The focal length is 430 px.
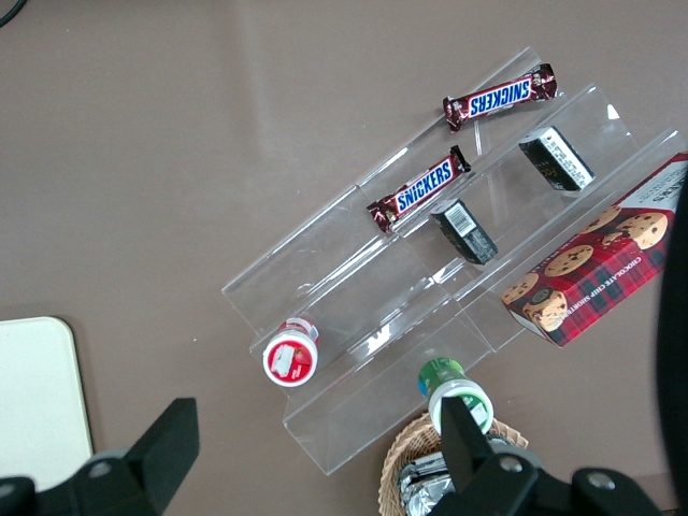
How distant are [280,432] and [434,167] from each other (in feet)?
1.398

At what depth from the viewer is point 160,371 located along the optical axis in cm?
60.2

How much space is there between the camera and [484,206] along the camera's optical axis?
0.591 metres

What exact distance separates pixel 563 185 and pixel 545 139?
56mm

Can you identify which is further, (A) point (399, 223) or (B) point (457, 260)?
(B) point (457, 260)

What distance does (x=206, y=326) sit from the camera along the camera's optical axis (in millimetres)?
596

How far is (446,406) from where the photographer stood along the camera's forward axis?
128 mm

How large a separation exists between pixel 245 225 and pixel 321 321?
172mm

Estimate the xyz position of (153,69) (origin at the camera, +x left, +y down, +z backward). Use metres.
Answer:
(0.258, -0.243, -0.562)

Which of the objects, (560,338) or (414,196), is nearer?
(560,338)

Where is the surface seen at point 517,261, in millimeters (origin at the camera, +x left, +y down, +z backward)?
(-216, 9, -552)

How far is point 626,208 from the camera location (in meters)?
0.426

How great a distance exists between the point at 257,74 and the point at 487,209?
0.360 metres

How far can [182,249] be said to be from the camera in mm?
584

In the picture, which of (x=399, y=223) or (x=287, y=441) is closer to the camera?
(x=399, y=223)

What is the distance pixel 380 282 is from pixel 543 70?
13.06 inches

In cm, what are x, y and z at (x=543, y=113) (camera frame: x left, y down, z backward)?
(-25.5, -18.7, -56.7)

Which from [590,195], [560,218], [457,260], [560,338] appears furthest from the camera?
[457,260]

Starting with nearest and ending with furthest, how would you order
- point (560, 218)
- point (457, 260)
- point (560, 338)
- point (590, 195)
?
point (560, 338), point (590, 195), point (560, 218), point (457, 260)

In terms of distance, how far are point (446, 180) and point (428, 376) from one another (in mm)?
225

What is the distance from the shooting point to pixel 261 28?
561mm

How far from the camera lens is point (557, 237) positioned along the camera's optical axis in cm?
56.4

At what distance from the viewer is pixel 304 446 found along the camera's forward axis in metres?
0.509
